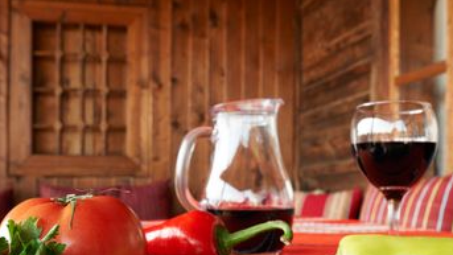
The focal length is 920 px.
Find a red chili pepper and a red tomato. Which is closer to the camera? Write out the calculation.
Red chili pepper: pixel (202, 238), depth ≈ 80.3 cm
Red tomato: pixel (91, 243), depth ≈ 63.8 cm
Comparison: 63.8 < 80.3
Answer: red tomato
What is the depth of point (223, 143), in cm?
98.5
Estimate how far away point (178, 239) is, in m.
0.807
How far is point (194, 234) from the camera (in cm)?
80.3
